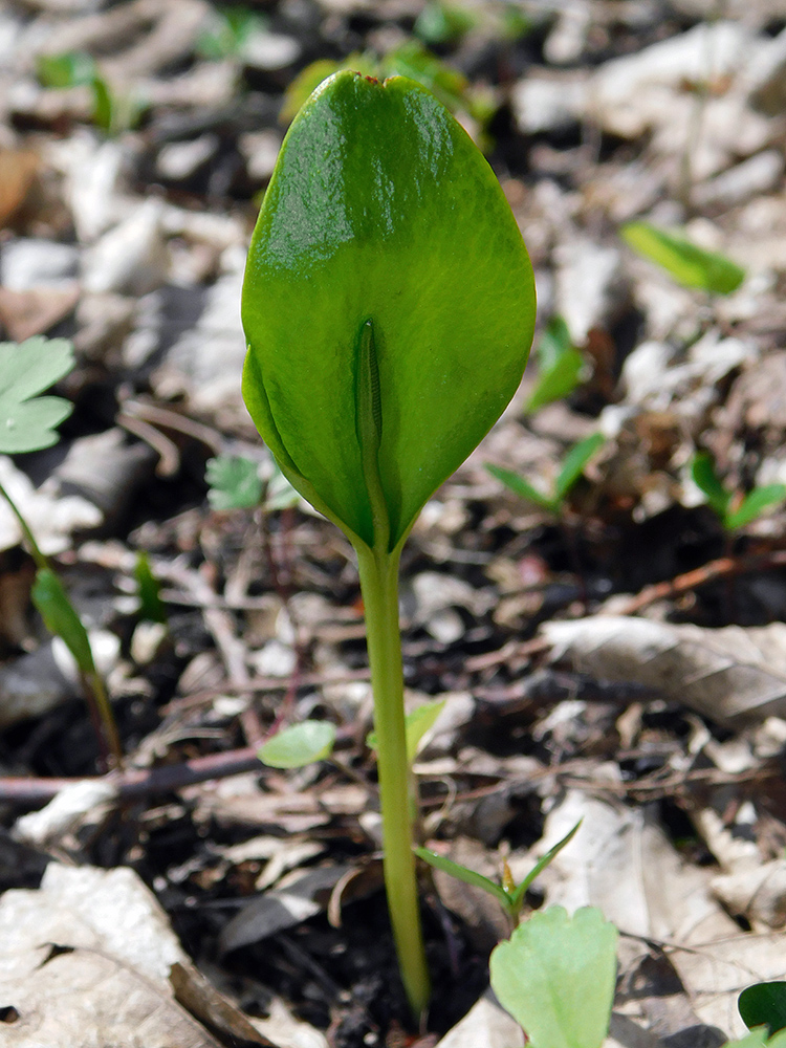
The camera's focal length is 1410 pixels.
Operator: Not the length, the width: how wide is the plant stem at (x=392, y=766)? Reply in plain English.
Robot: About 0.4 cm across.
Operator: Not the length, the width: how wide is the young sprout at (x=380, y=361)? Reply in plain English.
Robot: About 3.1 cm across.
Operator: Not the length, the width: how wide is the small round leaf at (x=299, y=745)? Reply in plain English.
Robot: About 0.6 cm across.
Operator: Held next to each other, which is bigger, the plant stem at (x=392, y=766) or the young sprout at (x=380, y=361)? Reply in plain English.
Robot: Going with the young sprout.
